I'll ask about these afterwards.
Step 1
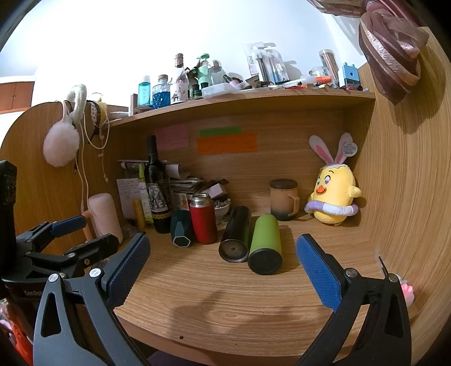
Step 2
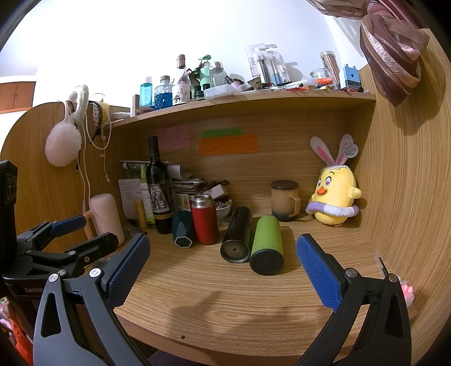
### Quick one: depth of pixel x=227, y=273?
32.8 centimetres.

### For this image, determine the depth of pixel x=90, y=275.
6.0 centimetres.

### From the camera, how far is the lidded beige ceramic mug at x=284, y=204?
49.8 centimetres.

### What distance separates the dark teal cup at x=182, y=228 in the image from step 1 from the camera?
42.4 centimetres.

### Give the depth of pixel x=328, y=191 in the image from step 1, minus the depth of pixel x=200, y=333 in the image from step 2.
22.7 centimetres.

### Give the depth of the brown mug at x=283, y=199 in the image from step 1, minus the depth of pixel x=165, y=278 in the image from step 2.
17.7 centimetres.

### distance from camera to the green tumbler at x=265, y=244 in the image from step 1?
31.0 centimetres.

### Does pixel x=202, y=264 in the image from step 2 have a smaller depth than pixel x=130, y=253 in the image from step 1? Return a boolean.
False

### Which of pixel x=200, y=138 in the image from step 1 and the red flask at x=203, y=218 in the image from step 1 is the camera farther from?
Pixel x=200, y=138 in the image from step 1.

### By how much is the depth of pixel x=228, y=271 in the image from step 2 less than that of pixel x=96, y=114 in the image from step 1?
5.7 centimetres.

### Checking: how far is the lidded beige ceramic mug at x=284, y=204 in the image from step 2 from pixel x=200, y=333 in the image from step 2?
41.4 centimetres.

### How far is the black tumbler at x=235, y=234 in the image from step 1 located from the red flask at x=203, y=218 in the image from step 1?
9.5 centimetres.

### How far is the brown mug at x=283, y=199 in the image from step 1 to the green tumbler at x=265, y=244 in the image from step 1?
22.0 centimetres.

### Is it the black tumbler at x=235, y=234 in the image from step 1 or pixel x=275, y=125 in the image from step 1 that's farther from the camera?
Pixel x=275, y=125 in the image from step 1.

